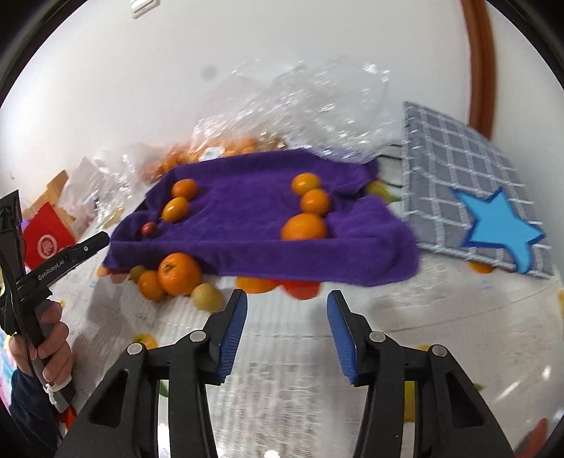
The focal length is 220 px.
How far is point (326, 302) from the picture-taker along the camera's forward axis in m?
0.176

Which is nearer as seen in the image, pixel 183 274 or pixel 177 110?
pixel 183 274

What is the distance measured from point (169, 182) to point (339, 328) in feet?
1.239

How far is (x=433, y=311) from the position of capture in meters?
0.147

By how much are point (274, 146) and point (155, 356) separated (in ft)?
1.206

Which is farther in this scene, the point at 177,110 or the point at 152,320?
the point at 177,110

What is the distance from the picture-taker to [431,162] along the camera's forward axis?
0.246 meters

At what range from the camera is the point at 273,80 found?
37.9cm

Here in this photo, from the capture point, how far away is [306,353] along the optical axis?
146 millimetres

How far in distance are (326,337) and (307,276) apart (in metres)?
0.058

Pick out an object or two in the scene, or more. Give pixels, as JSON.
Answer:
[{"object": "round white emblem", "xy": [46, 241]}]

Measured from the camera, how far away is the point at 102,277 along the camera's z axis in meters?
0.230

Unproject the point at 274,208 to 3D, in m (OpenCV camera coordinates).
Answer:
(-0.015, -0.040, 0.269)

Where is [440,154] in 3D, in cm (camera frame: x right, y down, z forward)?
(23.8, -13.2, 25.3)

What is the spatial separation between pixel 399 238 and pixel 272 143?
0.951 ft

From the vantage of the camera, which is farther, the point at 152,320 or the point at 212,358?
the point at 152,320

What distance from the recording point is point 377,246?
166 millimetres

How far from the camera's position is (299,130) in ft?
1.093
